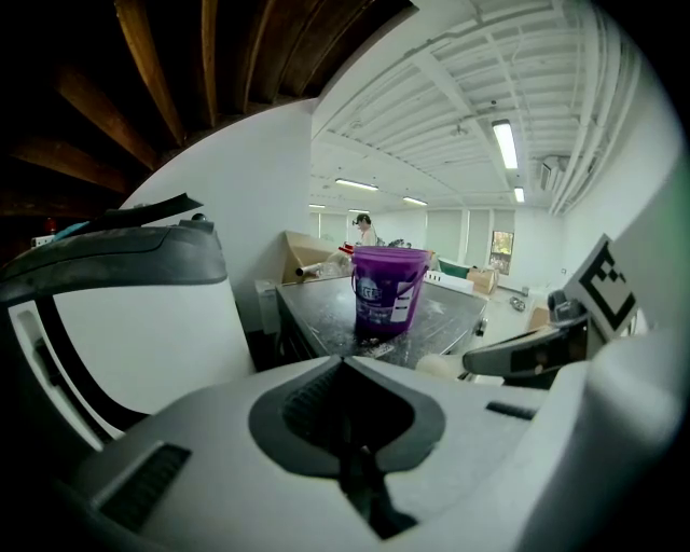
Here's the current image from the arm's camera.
**Question:** Camera-to-spot at (316, 181) range?
**Answer:** 383.0 centimetres

**Question:** how far away is the spot at (244, 210) from the camera in this shot
**Answer:** 116.8 centimetres

**Question:** I'm trying to figure out if the spot at (471, 206) or the spot at (378, 294) is closer to the camera. Which?
**Answer:** the spot at (378, 294)

